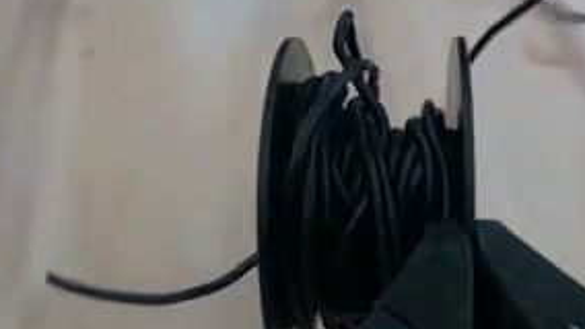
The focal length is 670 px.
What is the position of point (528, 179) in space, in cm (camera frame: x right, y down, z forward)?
(8.7, 0.6, 23.5)

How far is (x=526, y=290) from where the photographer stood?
0.242 feet

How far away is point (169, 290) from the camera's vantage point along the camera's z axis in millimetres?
180

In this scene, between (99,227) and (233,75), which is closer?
(99,227)

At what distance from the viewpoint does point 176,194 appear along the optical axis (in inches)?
7.81

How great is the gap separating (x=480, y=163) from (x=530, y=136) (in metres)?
0.031

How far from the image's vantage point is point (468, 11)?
291 mm

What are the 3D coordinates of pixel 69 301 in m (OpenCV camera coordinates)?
(-0.053, 0.033, 0.174)

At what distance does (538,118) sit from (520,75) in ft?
0.079

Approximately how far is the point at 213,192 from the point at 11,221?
0.169 ft

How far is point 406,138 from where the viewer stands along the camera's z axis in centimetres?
12.9

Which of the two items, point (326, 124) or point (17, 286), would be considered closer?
point (326, 124)

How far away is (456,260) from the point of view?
0.084 metres

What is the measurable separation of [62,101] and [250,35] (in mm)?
69

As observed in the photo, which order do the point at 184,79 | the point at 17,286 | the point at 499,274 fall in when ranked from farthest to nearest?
the point at 184,79
the point at 17,286
the point at 499,274

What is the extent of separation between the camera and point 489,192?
0.743 feet

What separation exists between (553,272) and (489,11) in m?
0.240

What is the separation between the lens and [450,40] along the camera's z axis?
0.274 meters

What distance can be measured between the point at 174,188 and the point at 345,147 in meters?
0.082

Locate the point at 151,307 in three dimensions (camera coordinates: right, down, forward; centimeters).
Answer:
(-3.4, 3.6, 17.7)

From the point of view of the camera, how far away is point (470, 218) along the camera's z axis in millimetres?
108

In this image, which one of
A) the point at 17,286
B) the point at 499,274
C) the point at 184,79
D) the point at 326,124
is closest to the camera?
the point at 499,274

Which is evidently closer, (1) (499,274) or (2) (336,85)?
(1) (499,274)
